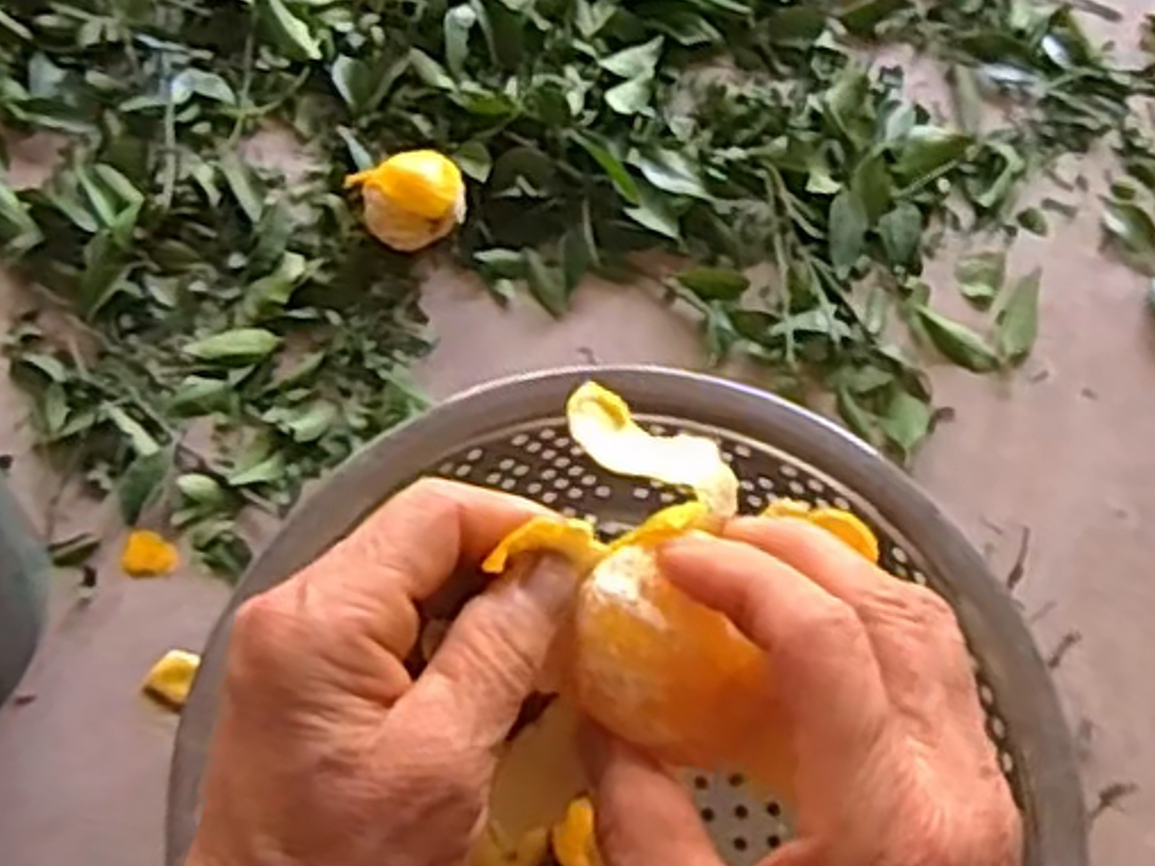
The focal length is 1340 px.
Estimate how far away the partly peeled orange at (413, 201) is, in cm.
89.4
